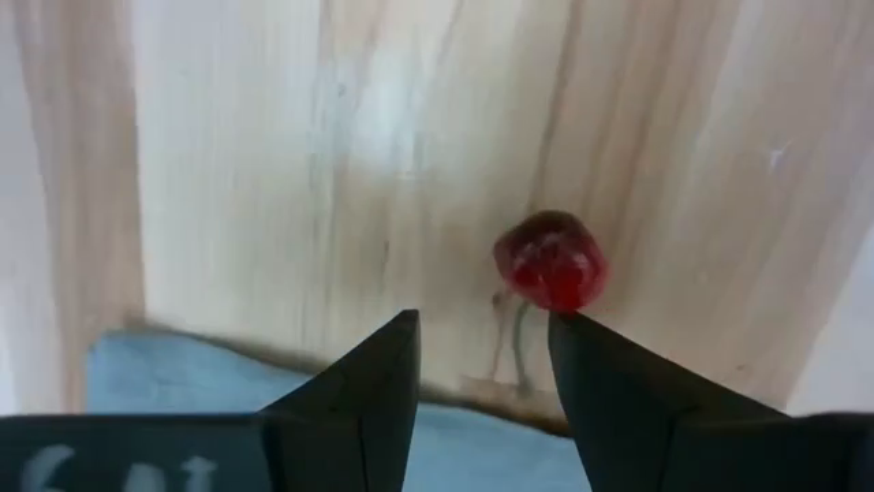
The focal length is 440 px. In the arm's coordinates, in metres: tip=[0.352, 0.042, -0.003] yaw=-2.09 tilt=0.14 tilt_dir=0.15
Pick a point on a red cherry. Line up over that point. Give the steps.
Red cherry: at (551, 261)
Where the gripper would land: (482, 317)
Offset right in the picture ≈ 0.015 m
Offset up in the picture ≈ 0.019 m
Picture right, in the arm's axes = (cos(yaw), sin(yaw)) = (cos(-2.09), sin(-2.09)) = (-0.496, -0.868)
Picture up, in the arm's axes = (-sin(yaw), cos(yaw)) = (0.868, -0.496)
Move = offset right × picture right + offset up × picture up = 0.015 × (-0.496, -0.868) + 0.019 × (0.868, -0.496) = (0.009, -0.022) m
Target = tip + move = (0.352, 0.042) + (0.009, -0.022) = (0.361, 0.020) m
Length of the move = √(0.009² + (-0.022)²) = 0.024 m
Lined up to begin with (within 0.02 m)? 0.024 ≥ 0.02, so no
